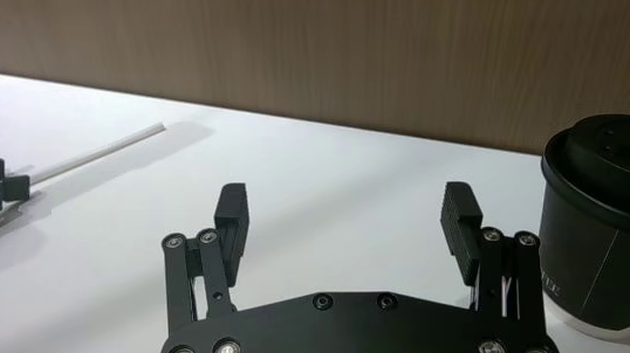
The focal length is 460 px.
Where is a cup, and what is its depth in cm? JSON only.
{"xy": [624, 207], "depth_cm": 20.2}
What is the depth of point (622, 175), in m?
0.202
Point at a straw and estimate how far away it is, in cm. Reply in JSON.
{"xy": [98, 153], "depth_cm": 42.8}
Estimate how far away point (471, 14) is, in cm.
36.8
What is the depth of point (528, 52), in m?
0.367
